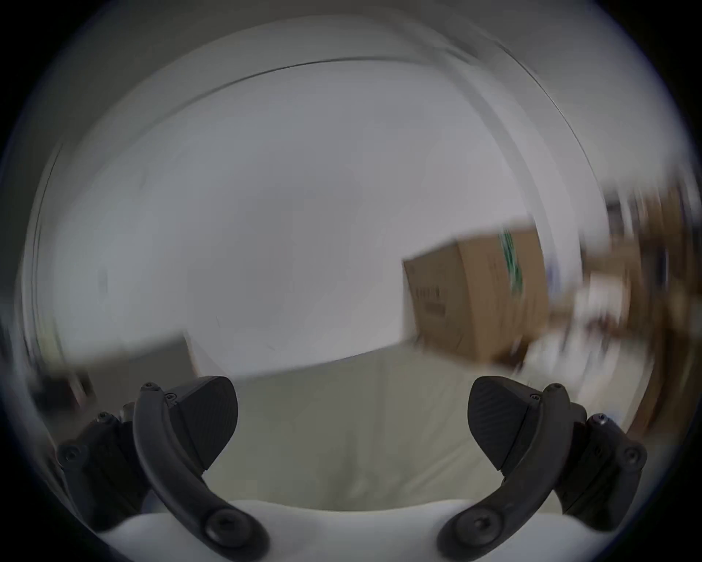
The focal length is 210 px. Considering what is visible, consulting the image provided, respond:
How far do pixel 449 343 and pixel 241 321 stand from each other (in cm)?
117.1

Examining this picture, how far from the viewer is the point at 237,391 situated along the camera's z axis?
0.825 m

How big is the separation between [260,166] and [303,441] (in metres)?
1.542

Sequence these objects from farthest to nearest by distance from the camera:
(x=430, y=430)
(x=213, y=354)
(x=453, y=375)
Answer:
(x=213, y=354) > (x=453, y=375) > (x=430, y=430)

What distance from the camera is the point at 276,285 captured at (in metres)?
1.199

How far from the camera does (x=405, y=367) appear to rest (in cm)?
92.6

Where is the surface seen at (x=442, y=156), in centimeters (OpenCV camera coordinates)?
(72.3, -98.2, 133.4)

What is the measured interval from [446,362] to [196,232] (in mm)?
1702

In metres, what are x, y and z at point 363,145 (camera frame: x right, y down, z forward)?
(0.093, -0.974, 1.285)

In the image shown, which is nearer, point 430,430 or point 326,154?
point 430,430

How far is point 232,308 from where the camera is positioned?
3.818 ft

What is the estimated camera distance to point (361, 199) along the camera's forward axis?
126.8 cm

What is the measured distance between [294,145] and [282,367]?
1512 millimetres

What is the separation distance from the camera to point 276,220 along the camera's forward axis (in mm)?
1214

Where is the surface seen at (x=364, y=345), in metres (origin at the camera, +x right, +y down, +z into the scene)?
(0.086, 0.392, 1.236)

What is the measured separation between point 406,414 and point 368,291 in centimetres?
78.9

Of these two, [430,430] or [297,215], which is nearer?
[430,430]

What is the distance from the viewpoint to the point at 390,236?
4.193ft

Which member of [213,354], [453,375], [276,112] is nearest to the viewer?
[453,375]

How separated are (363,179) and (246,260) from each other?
921mm

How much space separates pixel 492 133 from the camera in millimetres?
1397

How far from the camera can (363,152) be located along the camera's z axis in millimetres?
1282

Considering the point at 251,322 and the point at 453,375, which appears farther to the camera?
the point at 251,322
